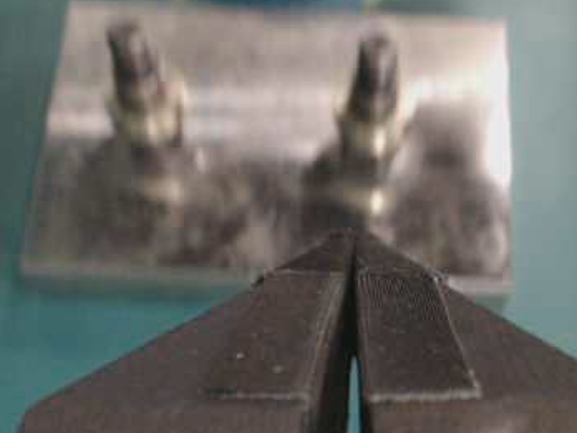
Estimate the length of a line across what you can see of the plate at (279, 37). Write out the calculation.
Physical size ≈ 14.8 cm
Opposite edges: (43, 134), (511, 163)
Apparent size = √((511 - 43)² + (163 - 134)²) = 469 px
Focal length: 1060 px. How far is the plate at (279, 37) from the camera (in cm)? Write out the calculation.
Distance = focal length · physical size / apparent size = 1060 · 14.8 / 469 = 33.4 cm
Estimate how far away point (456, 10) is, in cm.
38.5
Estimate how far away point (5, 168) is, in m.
0.351
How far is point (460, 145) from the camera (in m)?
0.336
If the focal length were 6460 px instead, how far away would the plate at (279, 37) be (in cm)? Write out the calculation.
Distance = focal length · physical size / apparent size = 6460 · 14.8 / 469 = 203.9 cm
